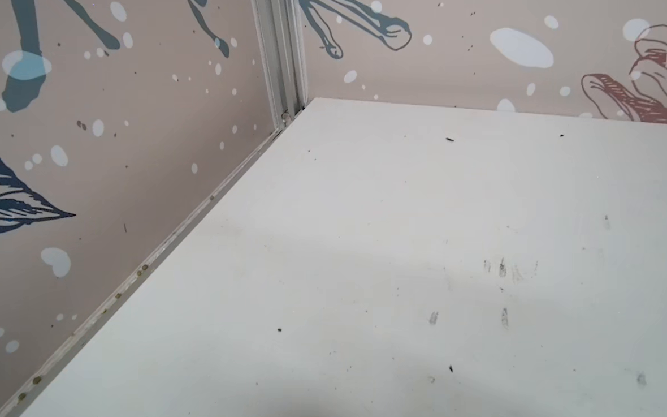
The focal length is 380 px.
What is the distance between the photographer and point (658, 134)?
14.29 inches

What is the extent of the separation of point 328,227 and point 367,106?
205 mm

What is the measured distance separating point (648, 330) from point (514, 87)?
285mm

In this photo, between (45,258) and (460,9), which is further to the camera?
(460,9)

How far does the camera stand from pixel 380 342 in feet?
0.73

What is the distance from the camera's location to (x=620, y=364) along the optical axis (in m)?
0.21

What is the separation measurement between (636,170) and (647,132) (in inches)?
2.54

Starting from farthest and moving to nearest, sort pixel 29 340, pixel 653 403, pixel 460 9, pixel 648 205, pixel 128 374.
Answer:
pixel 460 9 > pixel 648 205 > pixel 29 340 > pixel 128 374 > pixel 653 403

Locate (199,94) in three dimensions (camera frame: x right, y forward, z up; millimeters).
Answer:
(-142, 392, 111)

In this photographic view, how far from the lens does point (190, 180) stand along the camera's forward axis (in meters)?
0.40

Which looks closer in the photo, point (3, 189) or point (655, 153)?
point (3, 189)

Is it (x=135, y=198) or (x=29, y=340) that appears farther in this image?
(x=135, y=198)

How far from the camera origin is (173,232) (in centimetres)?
38.4

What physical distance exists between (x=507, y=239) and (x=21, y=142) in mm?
343

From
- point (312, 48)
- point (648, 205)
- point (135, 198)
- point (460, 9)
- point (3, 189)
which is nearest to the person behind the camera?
point (3, 189)

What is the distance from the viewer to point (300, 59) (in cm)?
50.7

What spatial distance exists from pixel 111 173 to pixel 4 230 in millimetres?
89

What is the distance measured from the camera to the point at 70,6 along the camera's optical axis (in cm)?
26.3

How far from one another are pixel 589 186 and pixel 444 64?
20.7cm

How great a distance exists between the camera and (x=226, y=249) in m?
0.29

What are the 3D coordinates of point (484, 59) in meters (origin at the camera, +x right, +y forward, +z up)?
(0.160, 0.435, 0.150)

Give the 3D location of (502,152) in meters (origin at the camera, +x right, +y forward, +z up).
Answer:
(0.150, 0.363, 0.046)

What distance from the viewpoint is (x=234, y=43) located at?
1.418 feet
